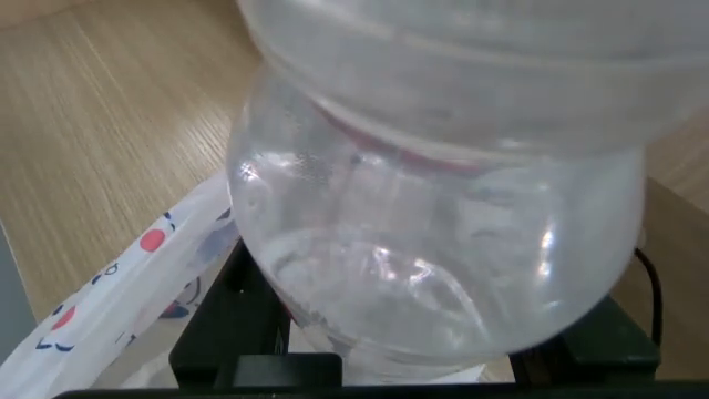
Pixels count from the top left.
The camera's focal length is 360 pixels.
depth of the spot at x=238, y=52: 40.4 cm
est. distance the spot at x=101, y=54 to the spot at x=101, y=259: 25.7 cm
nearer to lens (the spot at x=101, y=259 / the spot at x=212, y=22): the spot at x=101, y=259
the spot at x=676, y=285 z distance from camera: 27.4 cm
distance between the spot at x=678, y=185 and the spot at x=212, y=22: 52.4 cm
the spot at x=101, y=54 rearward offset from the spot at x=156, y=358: 16.0 cm
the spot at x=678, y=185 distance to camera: 32.9 cm
